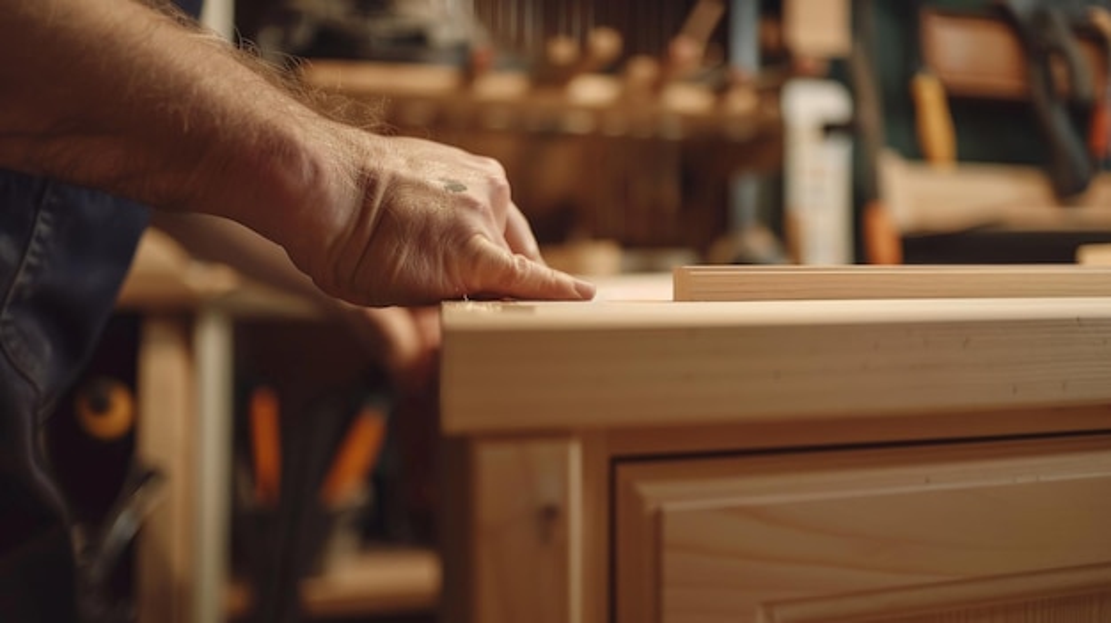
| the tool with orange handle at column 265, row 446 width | 0.04 metres |
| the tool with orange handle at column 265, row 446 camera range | 1.26 metres |
